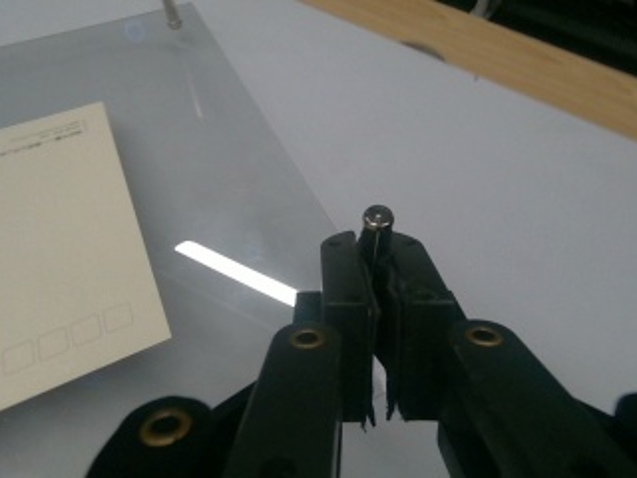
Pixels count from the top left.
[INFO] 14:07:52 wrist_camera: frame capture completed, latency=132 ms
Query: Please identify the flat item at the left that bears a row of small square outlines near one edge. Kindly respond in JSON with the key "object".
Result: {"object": "cream-coloured paper card or envelope"}
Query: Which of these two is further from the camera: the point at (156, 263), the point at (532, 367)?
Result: The point at (156, 263)
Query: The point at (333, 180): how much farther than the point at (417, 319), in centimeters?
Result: 14.0 centimetres
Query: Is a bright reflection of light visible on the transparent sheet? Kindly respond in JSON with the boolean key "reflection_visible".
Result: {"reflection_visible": true}
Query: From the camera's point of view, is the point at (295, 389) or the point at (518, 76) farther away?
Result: The point at (518, 76)
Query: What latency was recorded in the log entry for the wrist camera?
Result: The recorded latency was 132 ms.
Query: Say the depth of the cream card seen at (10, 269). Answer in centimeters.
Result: 17.9 centimetres
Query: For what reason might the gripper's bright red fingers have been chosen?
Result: The gripper's fingers are black, not red.
